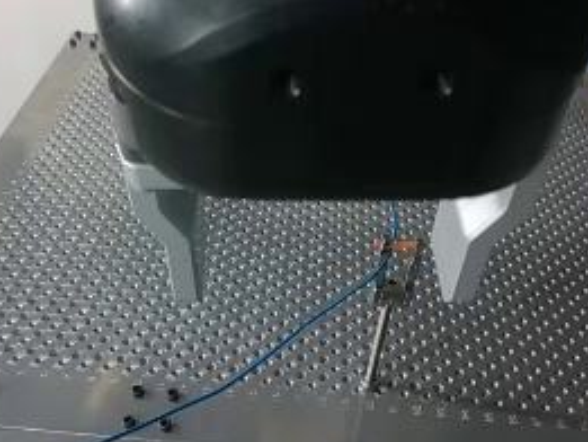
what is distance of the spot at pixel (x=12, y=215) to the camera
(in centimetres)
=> Approx. 73.9 centimetres.
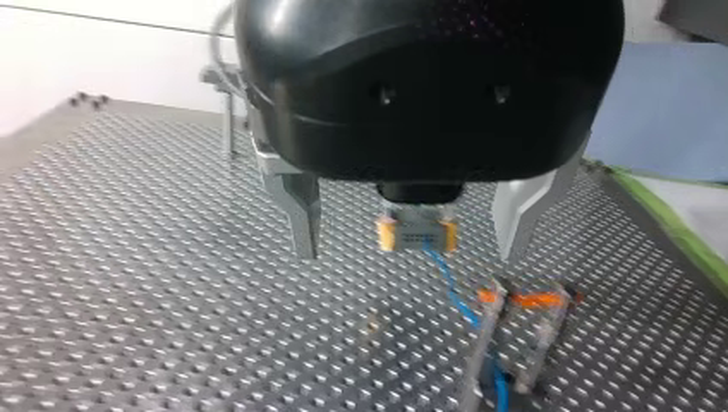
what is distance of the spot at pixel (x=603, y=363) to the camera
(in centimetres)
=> Approx. 41.4 centimetres.
